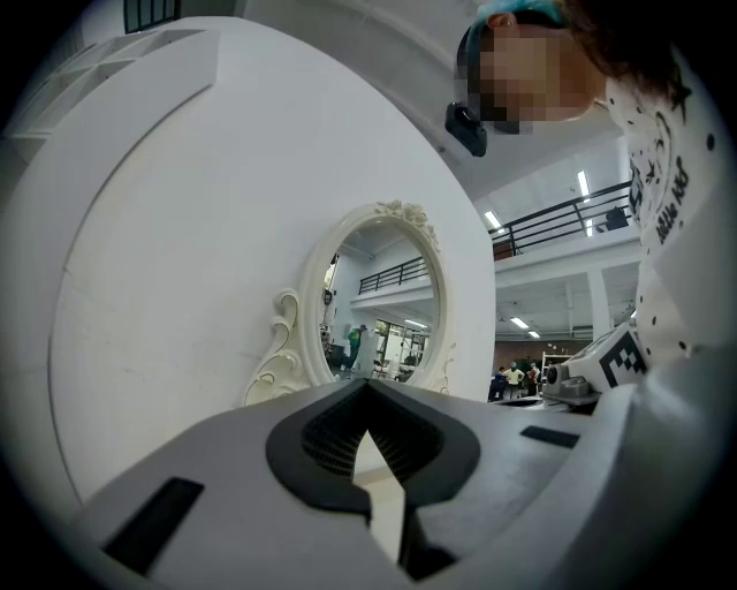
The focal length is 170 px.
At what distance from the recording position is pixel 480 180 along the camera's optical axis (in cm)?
366.3

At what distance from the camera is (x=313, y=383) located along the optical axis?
0.348 metres

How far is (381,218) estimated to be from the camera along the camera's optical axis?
0.512 metres

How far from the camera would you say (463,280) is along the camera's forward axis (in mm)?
781

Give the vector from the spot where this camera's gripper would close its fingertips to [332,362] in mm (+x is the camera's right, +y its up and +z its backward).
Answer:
(-97, -111, -295)

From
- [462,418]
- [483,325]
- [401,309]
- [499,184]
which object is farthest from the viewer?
[499,184]

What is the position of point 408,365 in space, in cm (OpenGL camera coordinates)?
(13.0, -23.3, -54.2)

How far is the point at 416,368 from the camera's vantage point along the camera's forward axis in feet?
1.840

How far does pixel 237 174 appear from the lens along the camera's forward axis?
347 millimetres

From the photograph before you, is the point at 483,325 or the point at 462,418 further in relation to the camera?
the point at 483,325

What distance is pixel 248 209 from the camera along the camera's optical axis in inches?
14.10

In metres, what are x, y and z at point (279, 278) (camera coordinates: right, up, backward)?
(-0.210, 0.040, -0.383)

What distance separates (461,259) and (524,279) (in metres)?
2.687

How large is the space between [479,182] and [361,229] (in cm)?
523.7

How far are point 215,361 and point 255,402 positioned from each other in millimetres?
129

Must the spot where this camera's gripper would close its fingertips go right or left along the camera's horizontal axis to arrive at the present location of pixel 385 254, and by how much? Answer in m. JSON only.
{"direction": "right", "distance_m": 0.045}

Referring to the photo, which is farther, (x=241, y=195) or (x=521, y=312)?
(x=521, y=312)

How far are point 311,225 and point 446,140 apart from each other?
4.866 meters

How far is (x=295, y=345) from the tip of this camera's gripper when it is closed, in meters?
0.290

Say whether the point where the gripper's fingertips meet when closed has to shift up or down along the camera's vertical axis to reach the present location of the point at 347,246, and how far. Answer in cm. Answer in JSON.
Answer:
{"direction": "up", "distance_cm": 18.9}

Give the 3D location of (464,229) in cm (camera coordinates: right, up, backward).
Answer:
(55.5, 37.8, -89.8)

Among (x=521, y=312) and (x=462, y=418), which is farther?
(x=521, y=312)

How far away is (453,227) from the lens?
0.814m

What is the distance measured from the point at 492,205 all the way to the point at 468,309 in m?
5.282

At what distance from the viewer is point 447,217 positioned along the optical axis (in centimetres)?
80.1

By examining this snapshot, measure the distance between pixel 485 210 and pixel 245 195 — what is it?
6000mm

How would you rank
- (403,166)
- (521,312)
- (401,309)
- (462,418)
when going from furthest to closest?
(521,312)
(403,166)
(401,309)
(462,418)
